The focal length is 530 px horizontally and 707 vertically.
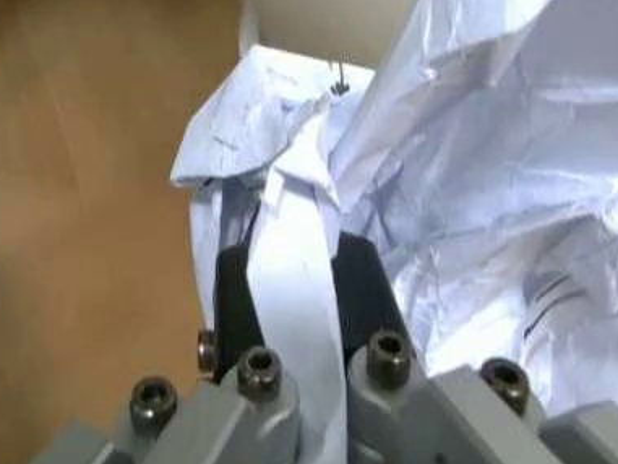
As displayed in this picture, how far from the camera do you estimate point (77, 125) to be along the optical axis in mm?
553

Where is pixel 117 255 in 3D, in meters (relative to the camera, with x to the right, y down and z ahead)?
(-0.167, 0.015, 0.441)

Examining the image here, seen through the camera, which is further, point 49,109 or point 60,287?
point 49,109

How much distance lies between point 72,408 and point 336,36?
0.882 feet

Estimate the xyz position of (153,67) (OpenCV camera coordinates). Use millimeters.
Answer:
(-187, -149, 608)

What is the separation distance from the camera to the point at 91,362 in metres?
0.381

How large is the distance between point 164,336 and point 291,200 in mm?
301

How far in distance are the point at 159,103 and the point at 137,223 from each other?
147 millimetres

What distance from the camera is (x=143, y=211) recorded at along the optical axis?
471 mm

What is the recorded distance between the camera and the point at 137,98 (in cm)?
57.5

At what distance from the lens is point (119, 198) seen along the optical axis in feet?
1.584

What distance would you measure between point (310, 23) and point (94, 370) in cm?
25.1

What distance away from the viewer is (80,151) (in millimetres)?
528

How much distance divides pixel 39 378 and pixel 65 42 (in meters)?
0.414

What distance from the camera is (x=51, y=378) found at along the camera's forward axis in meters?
0.374

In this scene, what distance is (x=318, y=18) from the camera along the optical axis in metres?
0.262

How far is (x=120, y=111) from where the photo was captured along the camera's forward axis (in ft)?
1.851

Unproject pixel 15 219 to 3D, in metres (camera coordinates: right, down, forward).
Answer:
(-0.284, -0.009, 0.473)

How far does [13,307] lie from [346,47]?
329mm
